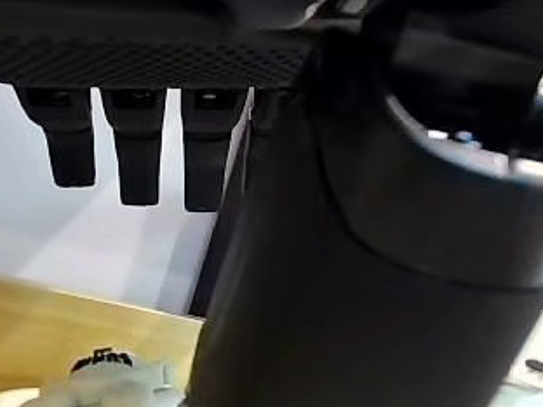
Need depth of point (272, 164) from the camera. about 70 mm
What depth would a depth sensor at the camera report for point (460, 364)? about 73 mm
Camera distance of point (105, 93)? about 120 mm
How far does point (474, 143) lie from the point of view of this shot? about 64 mm
Estimate the distance from the camera to point (355, 305). about 69 mm
Looking at this photo, what's the depth of point (293, 93)? about 68 mm
What distance is point (274, 228) from the camera at? about 70 mm
